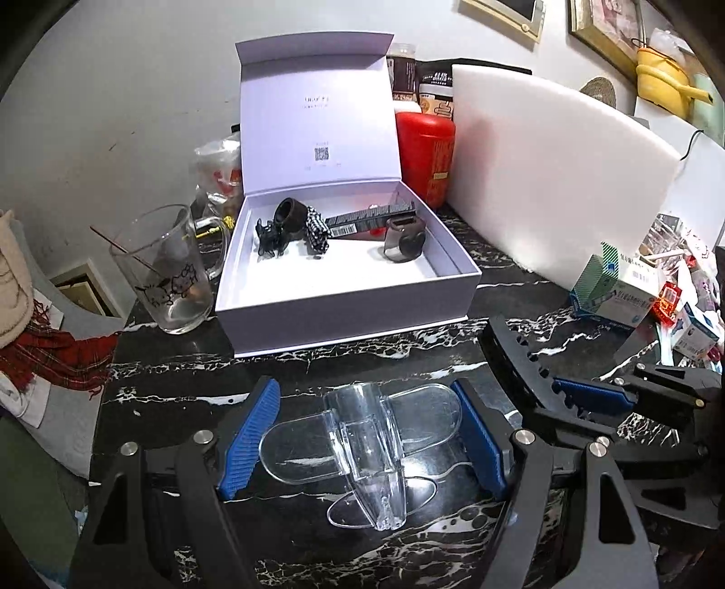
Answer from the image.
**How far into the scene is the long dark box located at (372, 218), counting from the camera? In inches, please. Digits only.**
13.0

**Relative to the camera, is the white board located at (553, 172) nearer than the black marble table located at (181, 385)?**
no

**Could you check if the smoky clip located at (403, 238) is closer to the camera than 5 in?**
no

